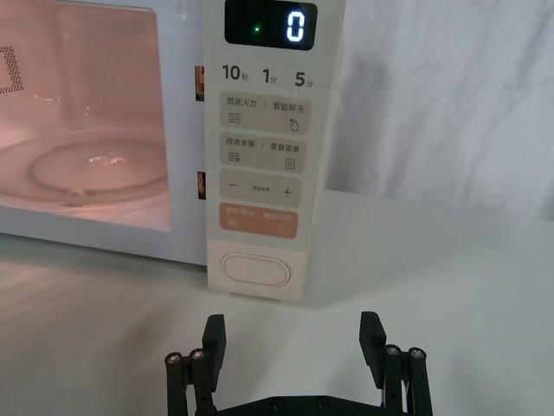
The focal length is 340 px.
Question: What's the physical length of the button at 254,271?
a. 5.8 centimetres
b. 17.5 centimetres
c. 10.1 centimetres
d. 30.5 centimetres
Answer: a

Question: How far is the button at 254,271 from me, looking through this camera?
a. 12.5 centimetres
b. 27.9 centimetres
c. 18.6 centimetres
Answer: b

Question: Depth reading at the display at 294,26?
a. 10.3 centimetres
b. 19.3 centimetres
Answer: b

